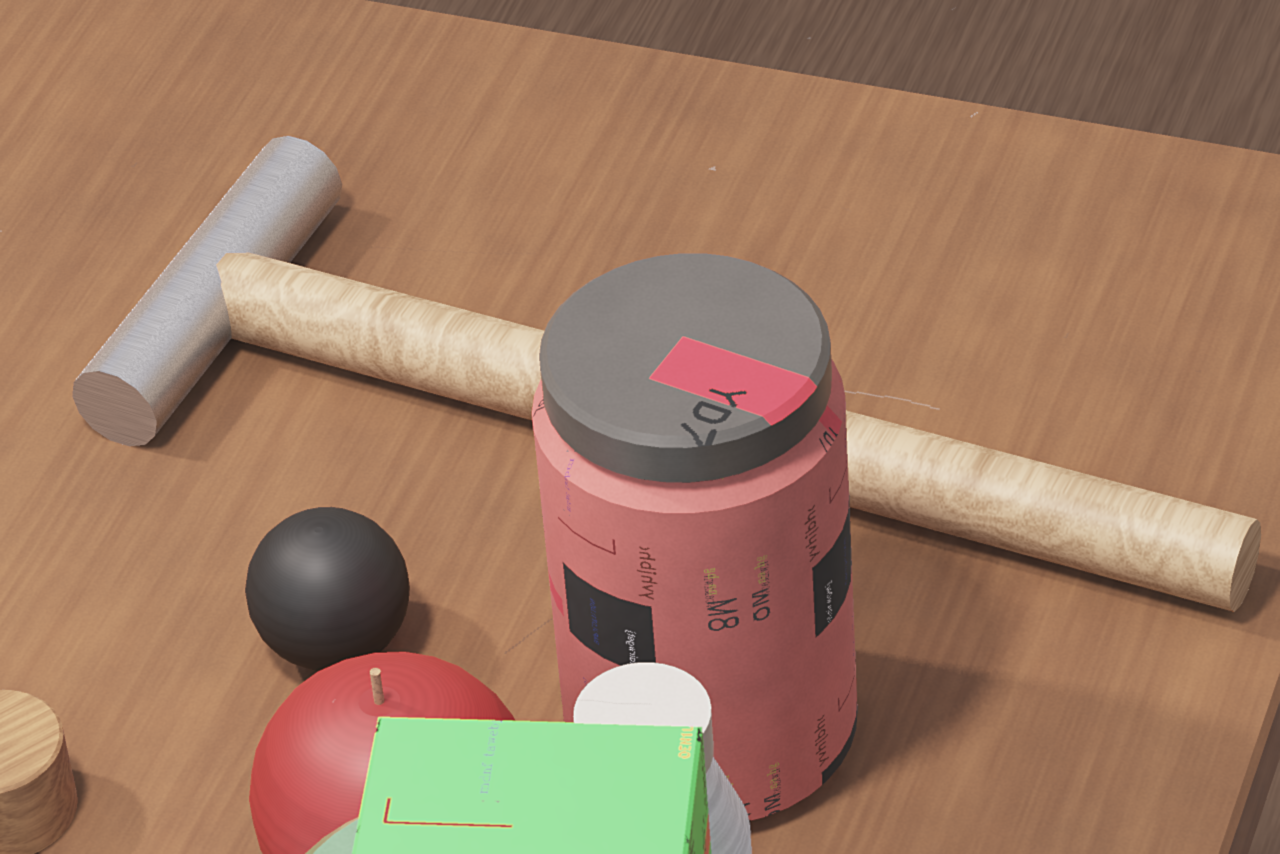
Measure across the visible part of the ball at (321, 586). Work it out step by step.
Physical span ≈ 4.2 cm
Endpoints: (248, 609), (404, 562)
Span in the image = sqrt((404 - 248)^2 + (609 - 562)^2) = 163 px
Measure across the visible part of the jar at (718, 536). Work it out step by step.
Physical span ≈ 7.4 cm
Endpoints: (545, 543), (850, 531)
Span in the image = sqrt((850 - 545)^2 + (543 - 531)^2) = 305 px
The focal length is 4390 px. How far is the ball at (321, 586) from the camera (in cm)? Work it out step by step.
Distance = focal length * physical span / span in the image = 4390 * 4.2 / 163 = 113.1 cm
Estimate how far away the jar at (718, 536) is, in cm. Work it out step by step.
Distance = focal length * physical span / span in the image = 4390 * 7.4 / 305 = 106.5 cm
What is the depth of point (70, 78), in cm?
134.9
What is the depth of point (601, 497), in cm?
103.0
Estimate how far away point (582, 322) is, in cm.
104.6
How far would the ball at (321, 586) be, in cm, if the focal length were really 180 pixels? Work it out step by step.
Distance = focal length * physical span / span in the image = 180 * 4.2 / 163 = 4.6 cm
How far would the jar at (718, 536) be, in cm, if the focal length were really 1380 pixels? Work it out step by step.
Distance = focal length * physical span / span in the image = 1380 * 7.4 / 305 = 33.5 cm
